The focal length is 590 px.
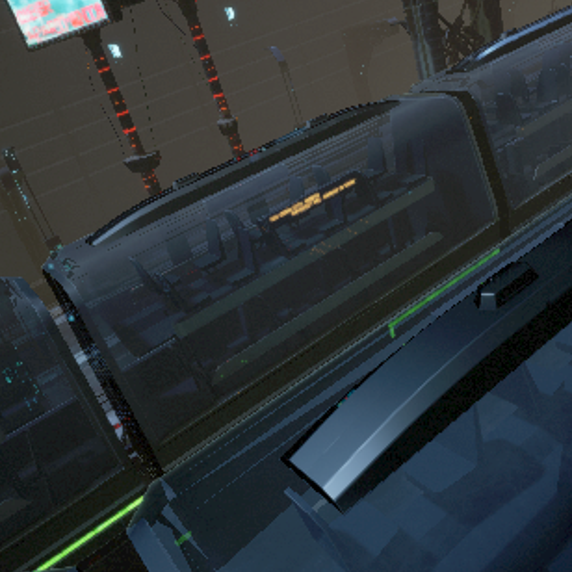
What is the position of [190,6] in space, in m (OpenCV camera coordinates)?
(-2.17, -6.42, 13.39)

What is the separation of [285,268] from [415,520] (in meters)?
5.41

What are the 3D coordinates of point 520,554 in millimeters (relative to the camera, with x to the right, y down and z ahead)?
(1788, 2022, 4554)

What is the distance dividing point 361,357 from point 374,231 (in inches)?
156

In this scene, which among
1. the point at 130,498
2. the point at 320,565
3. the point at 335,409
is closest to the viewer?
the point at 335,409

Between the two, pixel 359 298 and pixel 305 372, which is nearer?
pixel 305 372

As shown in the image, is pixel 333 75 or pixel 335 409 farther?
pixel 333 75

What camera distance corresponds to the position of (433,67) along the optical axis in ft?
54.2

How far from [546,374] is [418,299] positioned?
19.1ft

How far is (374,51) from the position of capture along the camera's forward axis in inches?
1219

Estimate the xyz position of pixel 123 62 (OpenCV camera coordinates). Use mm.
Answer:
(-6729, -9366, 24519)

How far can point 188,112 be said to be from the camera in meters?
26.3

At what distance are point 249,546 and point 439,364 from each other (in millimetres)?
8632

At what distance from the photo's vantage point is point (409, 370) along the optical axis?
3.56 metres

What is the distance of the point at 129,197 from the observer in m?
26.0

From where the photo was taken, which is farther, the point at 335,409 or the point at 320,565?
the point at 320,565

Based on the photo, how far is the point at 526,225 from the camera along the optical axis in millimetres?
12533

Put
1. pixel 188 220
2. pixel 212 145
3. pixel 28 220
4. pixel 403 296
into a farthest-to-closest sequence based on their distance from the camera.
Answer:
1. pixel 212 145
2. pixel 188 220
3. pixel 28 220
4. pixel 403 296

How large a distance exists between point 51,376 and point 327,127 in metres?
10.8

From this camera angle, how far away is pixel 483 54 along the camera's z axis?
485 inches

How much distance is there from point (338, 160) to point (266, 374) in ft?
61.9

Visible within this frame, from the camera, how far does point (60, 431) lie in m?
10.8

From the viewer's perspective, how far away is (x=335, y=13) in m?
29.2
